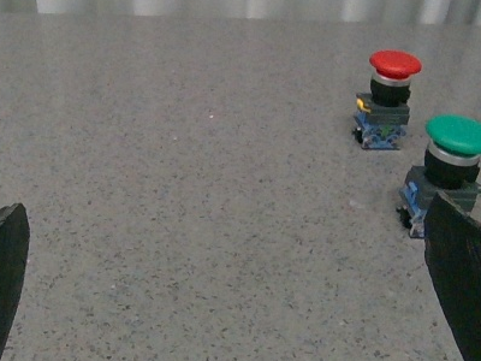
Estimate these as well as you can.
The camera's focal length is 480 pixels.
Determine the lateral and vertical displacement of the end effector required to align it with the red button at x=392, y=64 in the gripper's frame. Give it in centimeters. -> right by 15.8 cm, down by 7.9 cm
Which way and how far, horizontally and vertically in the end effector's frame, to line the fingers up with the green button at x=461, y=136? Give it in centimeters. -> right by 15.8 cm, down by 8.0 cm
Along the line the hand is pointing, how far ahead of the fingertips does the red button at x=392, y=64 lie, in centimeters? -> 25.5 cm
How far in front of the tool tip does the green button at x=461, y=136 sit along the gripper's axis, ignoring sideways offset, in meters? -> 0.155 m
